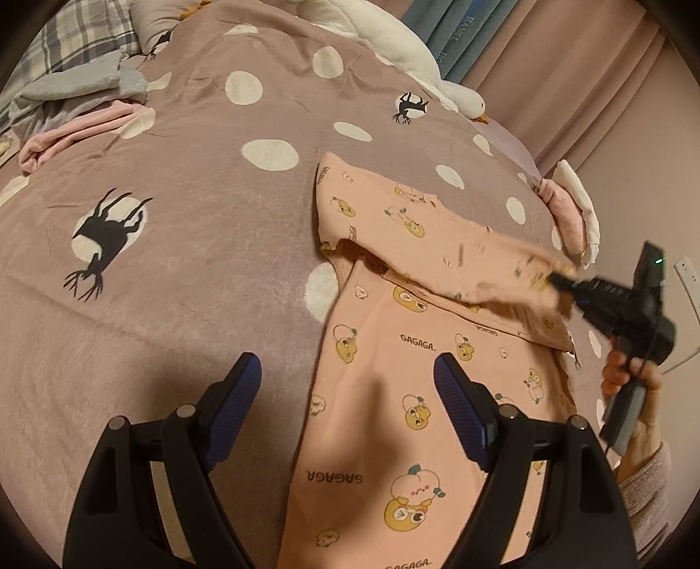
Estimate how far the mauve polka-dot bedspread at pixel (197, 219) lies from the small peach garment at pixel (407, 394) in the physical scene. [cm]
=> Approx. 19.9 cm
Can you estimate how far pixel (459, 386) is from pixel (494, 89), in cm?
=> Approx. 144.2 cm
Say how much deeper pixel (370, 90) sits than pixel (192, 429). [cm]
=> Approx. 36.7 cm
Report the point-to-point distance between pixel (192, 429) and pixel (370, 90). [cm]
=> Approx. 57.5 cm
